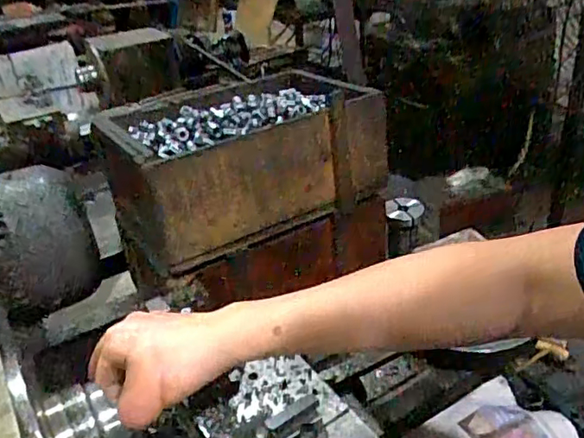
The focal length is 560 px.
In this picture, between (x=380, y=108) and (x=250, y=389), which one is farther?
(x=380, y=108)

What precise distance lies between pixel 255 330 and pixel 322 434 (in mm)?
127

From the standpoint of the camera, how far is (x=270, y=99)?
778 mm

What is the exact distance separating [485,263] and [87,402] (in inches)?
12.53

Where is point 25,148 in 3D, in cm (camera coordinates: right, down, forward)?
(-59.8, -15.9, 126.2)

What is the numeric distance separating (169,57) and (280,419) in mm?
1184

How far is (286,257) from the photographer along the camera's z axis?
31.41 inches

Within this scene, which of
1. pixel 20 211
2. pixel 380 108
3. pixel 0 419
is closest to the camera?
pixel 0 419

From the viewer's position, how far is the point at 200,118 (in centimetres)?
73.4

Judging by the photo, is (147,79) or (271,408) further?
(147,79)

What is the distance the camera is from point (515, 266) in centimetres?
37.9

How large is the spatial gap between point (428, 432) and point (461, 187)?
0.44m

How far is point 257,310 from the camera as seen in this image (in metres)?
0.41

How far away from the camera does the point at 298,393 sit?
1.623 feet

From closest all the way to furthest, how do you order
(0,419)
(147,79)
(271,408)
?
1. (0,419)
2. (271,408)
3. (147,79)

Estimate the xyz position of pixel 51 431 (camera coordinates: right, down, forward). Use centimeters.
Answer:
(-18.1, 16.0, 42.9)

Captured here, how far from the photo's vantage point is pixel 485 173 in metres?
0.93

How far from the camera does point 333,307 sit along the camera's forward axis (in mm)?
394

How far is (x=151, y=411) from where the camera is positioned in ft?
1.27

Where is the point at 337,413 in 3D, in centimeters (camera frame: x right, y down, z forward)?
(3.8, 16.2, 46.9)

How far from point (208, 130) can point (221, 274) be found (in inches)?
7.53

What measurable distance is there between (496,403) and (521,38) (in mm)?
489

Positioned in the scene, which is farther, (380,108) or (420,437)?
(380,108)
